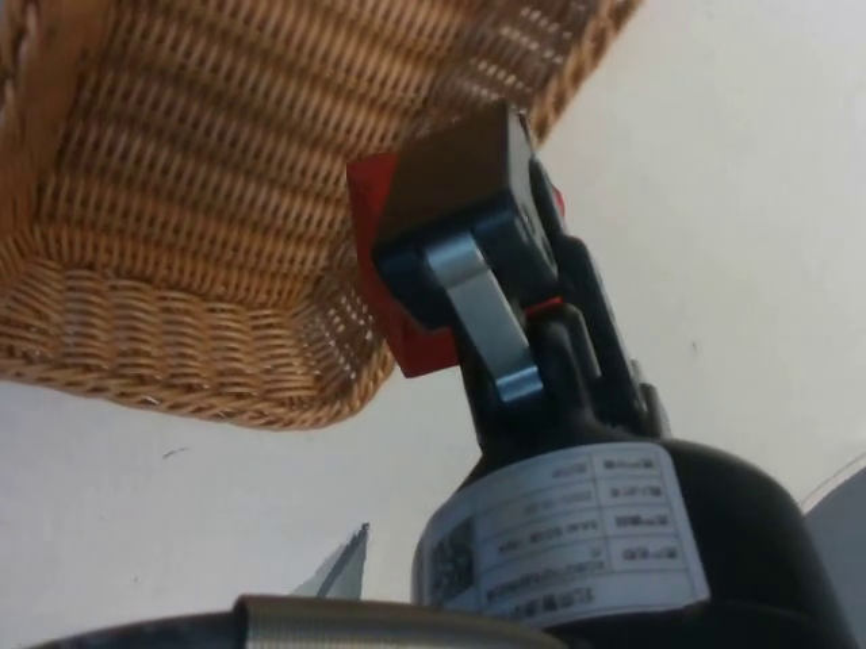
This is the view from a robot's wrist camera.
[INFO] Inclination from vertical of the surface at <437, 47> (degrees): 86°
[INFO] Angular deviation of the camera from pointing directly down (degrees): 44°
